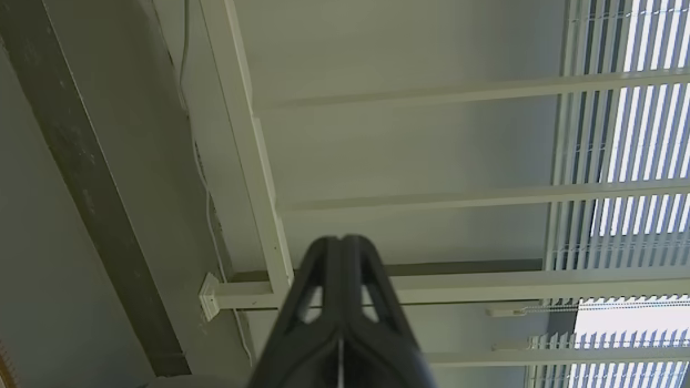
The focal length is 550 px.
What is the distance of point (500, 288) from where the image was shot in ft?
3.328

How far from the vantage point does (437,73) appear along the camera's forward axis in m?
0.900

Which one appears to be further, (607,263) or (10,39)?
(607,263)

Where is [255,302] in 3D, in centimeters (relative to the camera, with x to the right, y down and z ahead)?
(-17.9, 21.6, 106.6)

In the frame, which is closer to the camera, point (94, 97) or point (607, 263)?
point (94, 97)

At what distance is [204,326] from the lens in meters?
1.058

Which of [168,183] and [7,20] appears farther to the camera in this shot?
[168,183]

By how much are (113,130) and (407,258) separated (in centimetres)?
60.9

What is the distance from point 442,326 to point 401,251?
214 millimetres

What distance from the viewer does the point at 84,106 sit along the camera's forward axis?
0.710m

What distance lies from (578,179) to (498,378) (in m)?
0.512

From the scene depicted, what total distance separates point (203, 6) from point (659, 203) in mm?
815

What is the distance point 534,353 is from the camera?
1129 mm

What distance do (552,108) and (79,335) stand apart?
81.6cm

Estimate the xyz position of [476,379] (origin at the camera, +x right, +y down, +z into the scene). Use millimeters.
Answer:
(291, 414, 1199)

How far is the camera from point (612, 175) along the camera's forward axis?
92.1 cm

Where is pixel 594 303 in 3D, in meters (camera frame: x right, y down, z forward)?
(0.487, 0.215, 1.073)

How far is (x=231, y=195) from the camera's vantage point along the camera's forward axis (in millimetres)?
1128

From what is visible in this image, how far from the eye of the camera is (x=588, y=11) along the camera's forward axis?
0.813 meters

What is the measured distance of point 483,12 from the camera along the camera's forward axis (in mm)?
853

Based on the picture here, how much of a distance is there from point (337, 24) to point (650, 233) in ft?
2.173
